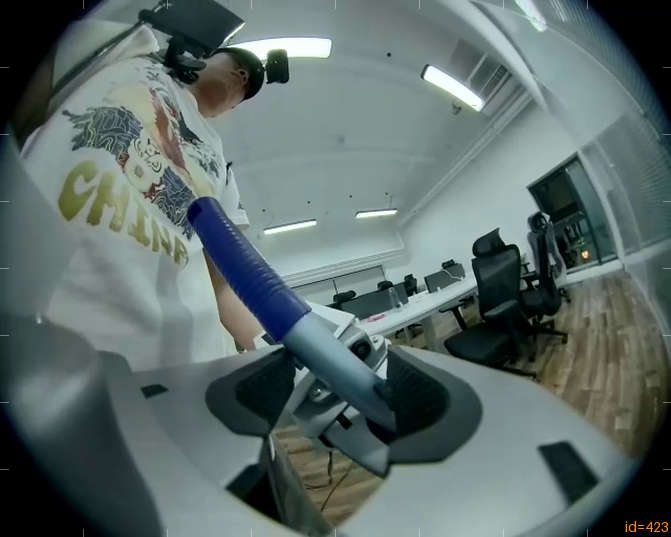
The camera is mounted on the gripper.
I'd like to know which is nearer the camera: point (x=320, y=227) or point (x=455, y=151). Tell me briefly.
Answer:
Going with point (x=455, y=151).
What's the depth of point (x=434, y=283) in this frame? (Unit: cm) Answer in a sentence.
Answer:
That's 201 centimetres.
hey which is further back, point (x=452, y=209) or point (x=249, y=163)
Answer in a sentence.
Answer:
Point (x=452, y=209), it's more distant.
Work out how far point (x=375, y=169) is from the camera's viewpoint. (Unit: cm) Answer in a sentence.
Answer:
It's roughly 322 centimetres from the lens.
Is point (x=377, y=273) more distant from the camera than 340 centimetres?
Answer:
yes
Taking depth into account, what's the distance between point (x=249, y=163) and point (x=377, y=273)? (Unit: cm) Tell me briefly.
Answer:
Around 468 centimetres.
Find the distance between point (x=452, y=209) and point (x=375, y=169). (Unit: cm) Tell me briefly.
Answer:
Estimated: 213 centimetres.
